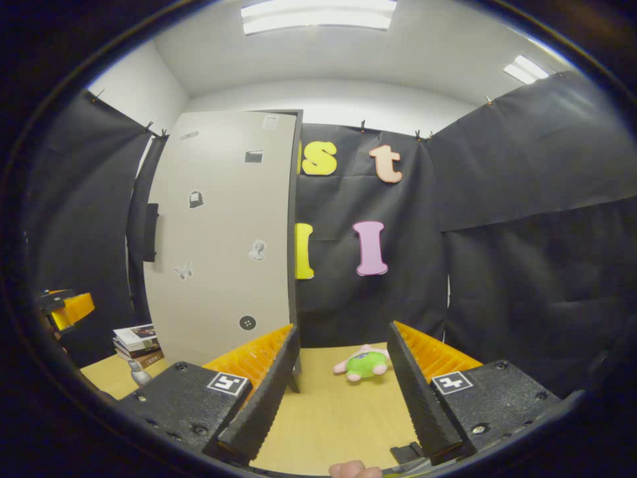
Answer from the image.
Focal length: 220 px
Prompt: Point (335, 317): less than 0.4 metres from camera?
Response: No

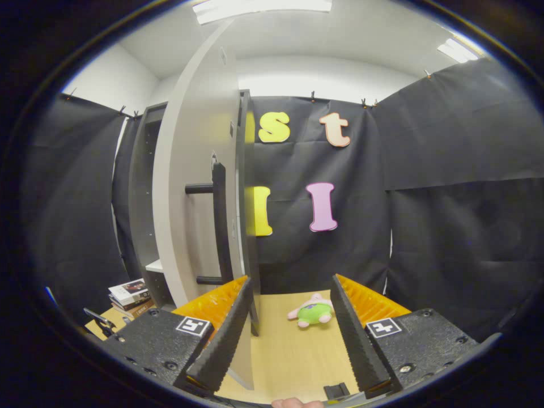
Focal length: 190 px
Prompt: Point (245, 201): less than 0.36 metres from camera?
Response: No

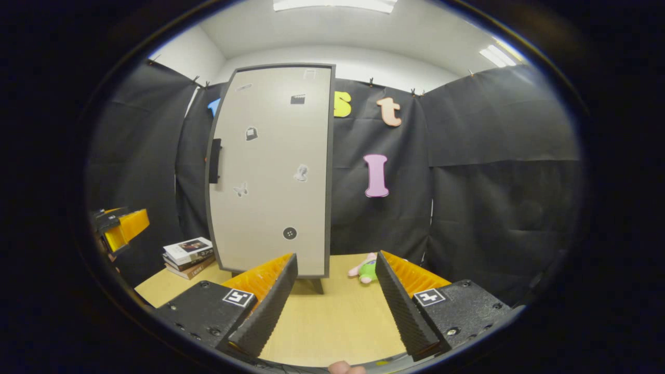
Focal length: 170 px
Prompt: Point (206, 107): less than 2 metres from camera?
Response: Yes

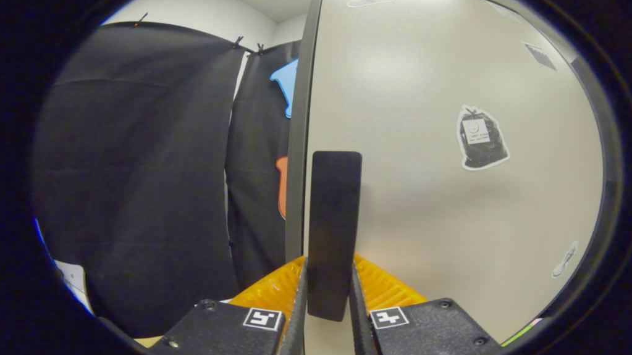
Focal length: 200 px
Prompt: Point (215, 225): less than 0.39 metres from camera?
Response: No

